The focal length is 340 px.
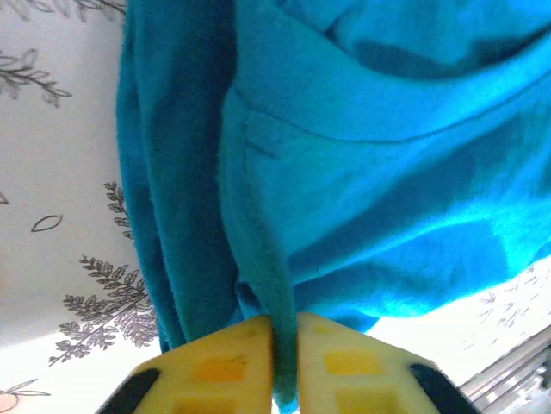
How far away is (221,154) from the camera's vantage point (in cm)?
8.6

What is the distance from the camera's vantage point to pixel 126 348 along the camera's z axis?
0.102 meters

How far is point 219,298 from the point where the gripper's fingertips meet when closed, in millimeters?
21

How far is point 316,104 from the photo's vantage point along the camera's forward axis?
0.285ft

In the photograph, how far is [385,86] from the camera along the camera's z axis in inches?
3.59

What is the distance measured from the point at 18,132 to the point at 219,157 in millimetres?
43

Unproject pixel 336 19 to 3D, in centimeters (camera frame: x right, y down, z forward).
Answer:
(1.5, -4.8, 8.5)

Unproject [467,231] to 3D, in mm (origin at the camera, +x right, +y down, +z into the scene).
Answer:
(76, 10, 134)

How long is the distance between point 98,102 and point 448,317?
215 millimetres

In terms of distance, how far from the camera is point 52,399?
96 mm

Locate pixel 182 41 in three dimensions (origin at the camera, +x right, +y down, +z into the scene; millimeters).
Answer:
(-22, -37, 75)

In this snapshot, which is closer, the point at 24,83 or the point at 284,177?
the point at 24,83

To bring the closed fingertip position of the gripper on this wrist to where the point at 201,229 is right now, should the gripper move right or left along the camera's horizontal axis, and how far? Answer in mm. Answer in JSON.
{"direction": "left", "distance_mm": 23}

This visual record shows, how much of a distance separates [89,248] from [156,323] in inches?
1.30

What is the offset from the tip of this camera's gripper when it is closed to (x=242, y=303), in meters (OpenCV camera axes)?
(-0.012, -0.006, 0.005)

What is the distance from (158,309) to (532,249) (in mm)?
166

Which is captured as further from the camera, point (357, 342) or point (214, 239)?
point (214, 239)

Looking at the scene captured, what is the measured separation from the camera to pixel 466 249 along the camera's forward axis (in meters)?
0.137

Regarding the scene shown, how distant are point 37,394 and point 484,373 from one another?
31.9 cm

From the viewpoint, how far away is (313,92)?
0.280 ft

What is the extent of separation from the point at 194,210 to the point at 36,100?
42 mm

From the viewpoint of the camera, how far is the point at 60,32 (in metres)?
0.068

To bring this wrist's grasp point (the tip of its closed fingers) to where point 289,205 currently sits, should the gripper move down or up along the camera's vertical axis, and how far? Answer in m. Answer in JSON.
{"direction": "up", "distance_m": 0.035}

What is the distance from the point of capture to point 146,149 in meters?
0.080
